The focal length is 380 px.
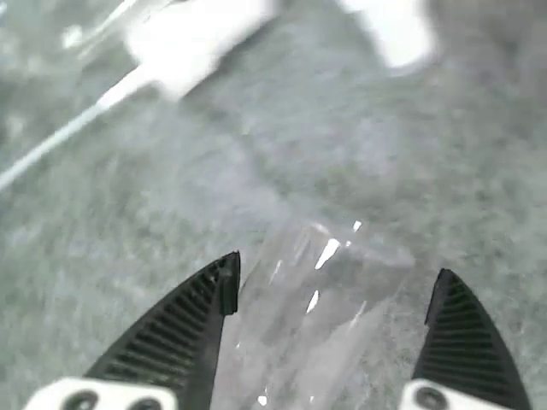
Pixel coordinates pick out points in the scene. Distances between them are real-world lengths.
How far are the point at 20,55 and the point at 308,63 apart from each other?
10.1 centimetres

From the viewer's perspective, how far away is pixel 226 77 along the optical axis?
13.6cm

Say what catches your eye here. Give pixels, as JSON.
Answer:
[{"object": "clear bottle", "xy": [315, 324]}]

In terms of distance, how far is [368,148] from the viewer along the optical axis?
0.455 feet

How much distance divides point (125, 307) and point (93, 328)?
0.015 metres

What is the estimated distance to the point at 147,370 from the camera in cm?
8.6

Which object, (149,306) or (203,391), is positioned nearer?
(203,391)

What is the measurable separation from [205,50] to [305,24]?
0.036 meters

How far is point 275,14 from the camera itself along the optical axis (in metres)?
0.133

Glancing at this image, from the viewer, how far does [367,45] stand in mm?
134

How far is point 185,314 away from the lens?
10.3 centimetres

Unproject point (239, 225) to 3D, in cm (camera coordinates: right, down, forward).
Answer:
(-1.6, 0.7, 14.3)

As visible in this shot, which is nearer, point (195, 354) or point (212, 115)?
point (195, 354)

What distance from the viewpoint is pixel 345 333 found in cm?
14.7

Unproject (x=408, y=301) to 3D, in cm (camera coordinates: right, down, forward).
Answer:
(4.7, 3.6, 14.5)

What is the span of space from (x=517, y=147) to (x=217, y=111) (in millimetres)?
108

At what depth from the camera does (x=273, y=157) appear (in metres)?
0.140
